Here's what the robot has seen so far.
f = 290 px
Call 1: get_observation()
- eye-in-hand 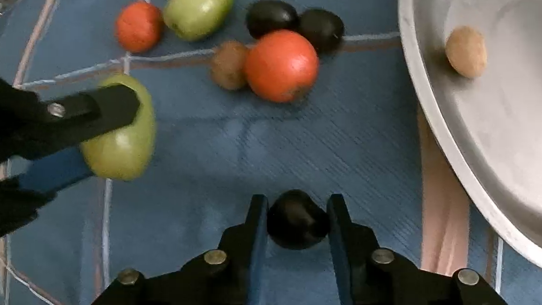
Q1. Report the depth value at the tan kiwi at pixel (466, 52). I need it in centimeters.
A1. 12.3 centimeters.

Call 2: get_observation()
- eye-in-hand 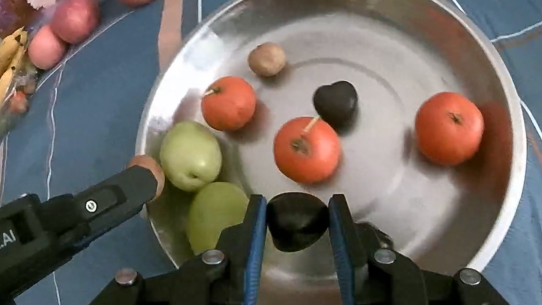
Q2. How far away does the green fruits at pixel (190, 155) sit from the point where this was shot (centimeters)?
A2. 15.4 centimeters.

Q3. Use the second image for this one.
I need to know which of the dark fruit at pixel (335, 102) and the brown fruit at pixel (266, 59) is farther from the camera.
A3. The brown fruit.

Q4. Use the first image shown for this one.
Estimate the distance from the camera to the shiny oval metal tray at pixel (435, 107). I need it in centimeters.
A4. 10.6 centimeters.

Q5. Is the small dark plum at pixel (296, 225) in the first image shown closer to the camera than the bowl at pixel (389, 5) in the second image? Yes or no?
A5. Yes.

